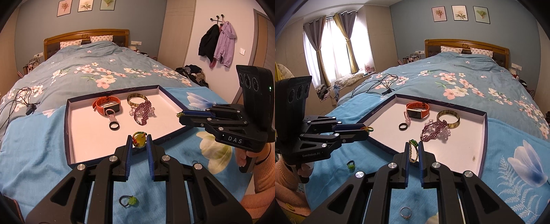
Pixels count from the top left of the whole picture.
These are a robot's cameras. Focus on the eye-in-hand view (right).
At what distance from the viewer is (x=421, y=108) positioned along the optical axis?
0.326 meters

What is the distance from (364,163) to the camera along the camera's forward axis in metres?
0.195

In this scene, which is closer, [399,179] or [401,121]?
[399,179]

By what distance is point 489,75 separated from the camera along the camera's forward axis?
0.833 m

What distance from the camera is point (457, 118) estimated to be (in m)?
0.263

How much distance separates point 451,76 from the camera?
0.683m

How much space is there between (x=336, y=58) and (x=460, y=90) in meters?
2.552

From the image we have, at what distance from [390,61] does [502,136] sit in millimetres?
2914

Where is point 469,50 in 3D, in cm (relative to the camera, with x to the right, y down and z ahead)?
(105.5, -129.5, 145.9)

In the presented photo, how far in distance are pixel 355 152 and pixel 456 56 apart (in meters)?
1.925

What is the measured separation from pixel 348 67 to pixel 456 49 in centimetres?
240.1

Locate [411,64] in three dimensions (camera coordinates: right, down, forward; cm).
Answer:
(-1.5, -74.0, 129.8)

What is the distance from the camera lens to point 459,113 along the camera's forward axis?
26.9cm

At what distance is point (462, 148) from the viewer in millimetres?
197

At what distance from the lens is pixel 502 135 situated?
0.627 ft

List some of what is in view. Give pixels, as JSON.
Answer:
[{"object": "silver ring", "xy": [406, 212]}, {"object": "green bead", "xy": [413, 152]}]

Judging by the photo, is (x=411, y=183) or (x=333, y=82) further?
(x=333, y=82)

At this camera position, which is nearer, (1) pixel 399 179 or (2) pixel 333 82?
(1) pixel 399 179
